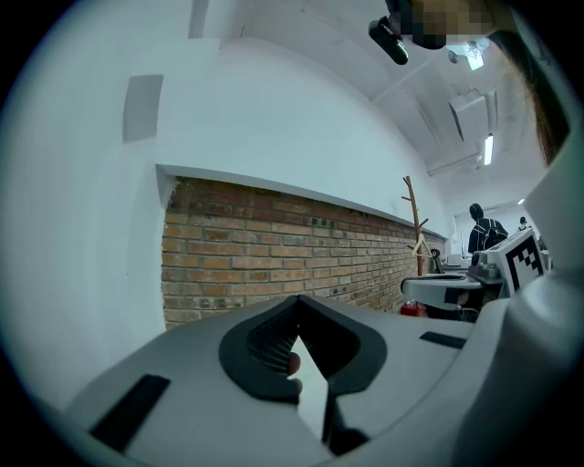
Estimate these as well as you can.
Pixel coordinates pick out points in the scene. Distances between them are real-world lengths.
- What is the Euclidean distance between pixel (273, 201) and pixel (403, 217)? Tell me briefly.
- About 1184 millimetres, straight-line.
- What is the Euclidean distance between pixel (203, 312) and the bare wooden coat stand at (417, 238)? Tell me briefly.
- About 1308 millimetres, straight-line.
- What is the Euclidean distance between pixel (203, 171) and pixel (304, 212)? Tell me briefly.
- About 518 millimetres, straight-line.
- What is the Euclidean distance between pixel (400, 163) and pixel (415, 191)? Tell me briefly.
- About 476 millimetres, straight-line.
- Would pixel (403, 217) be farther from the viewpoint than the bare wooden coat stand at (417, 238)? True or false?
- true
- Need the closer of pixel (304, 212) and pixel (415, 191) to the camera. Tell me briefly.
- Pixel (304, 212), I think.
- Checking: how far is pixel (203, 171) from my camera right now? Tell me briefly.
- It's roughly 434 millimetres from the lens.
